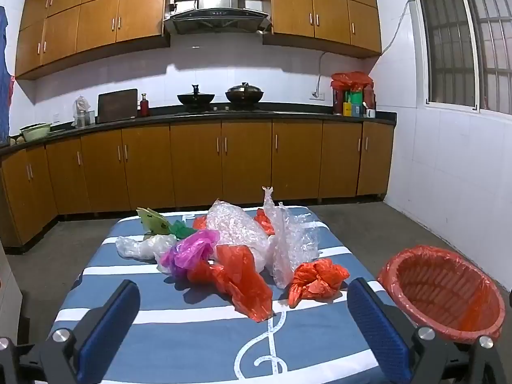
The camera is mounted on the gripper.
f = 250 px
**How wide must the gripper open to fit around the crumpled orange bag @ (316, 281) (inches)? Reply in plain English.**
I'd put it at 2.5 inches.

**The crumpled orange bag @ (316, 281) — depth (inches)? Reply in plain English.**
Estimated at 14.4 inches.

